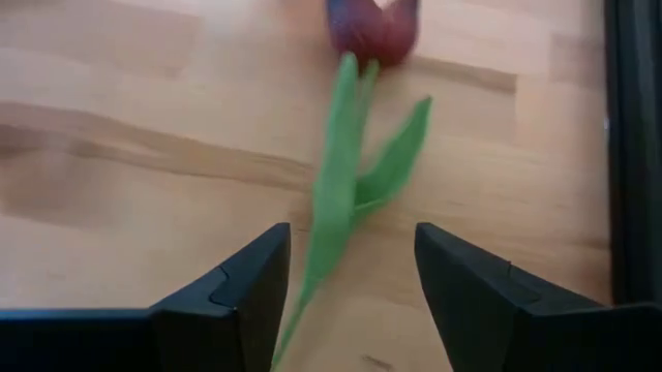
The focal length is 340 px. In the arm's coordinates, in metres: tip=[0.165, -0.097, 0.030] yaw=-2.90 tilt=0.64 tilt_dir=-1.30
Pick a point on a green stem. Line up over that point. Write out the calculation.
Green stem: at (329, 221)
Where the gripper would land: (353, 251)
Offset right in the picture ≈ -0.011 m
Offset up in the picture ≈ 0.012 m
Picture right, in the arm's axes = (cos(yaw), sin(yaw)) = (cos(-2.90), sin(-2.90)) = (-0.971, -0.239)
Picture up, in the arm's axes = (-sin(yaw), cos(yaw)) = (0.239, -0.971)
Move = offset right · picture right + offset up · picture up = -0.011 · (-0.971, -0.239) + 0.012 · (0.239, -0.971) = (0.014, -0.009) m
New position = tip + move = (0.165, -0.097) + (0.014, -0.009) = (0.179, -0.106) m
Length of the move = √(0.014² + (-0.009)²) = 0.017 m
Lined up before moving (within 0.02 m)? 0.017 < 0.02, so yes
